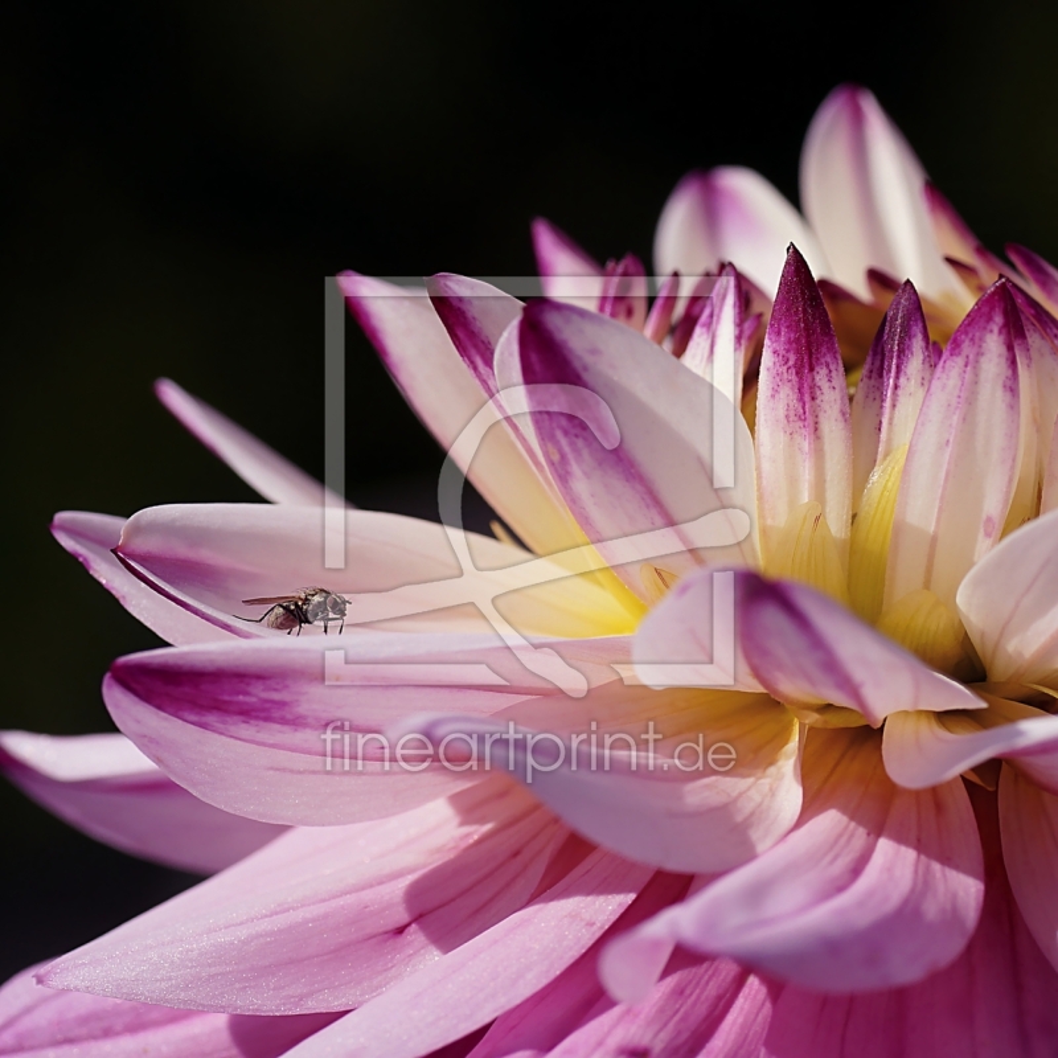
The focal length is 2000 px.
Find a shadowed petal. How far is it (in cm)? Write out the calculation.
Pixel: (328, 910)
Edges: (42, 981), (566, 835)
Size in pixels = √((566 − 42)² + (981 − 835)²) = 544 px
Real size ≈ 3.8 cm
Distance = focal length × real size ÷ size in pixels = 2000 × 3.8 ÷ 544 = 14.0 cm
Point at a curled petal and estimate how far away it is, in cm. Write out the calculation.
Pixel: (845, 882)
Edges: (612, 956), (975, 829)
Size in pixels = √((975 − 612)² + (956 − 829)²) = 385 px
Real size ≈ 2.3 cm
Distance = focal length × real size ÷ size in pixels = 2000 × 2.3 ÷ 385 = 11.9 cm
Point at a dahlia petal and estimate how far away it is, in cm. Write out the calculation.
Pixel: (370, 575)
Edges: (121, 544), (620, 603)
Size in pixels = √((620 − 121)² + (603 − 544)²) = 502 px
Real size ≈ 3.8 cm
Distance = focal length × real size ÷ size in pixels = 2000 × 3.8 ÷ 502 = 15.1 cm
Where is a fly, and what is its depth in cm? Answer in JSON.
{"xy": [300, 610], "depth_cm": 14.5}
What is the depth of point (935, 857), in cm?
12.7
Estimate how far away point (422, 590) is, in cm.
15.0
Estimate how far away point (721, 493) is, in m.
0.133
